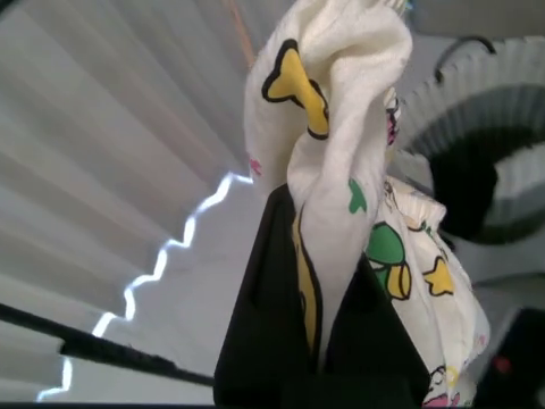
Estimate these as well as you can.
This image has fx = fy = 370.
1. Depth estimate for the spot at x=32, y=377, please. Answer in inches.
Approximately 46.1 in.
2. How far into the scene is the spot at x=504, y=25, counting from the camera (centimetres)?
Approximately 149.4 cm.
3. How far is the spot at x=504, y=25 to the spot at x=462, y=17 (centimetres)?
Approximately 16.6 cm.
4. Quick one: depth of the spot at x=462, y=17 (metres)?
Approximately 1.572 m.
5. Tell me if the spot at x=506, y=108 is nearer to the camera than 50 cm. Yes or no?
No.
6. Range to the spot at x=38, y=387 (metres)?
Approximately 1.191 m.
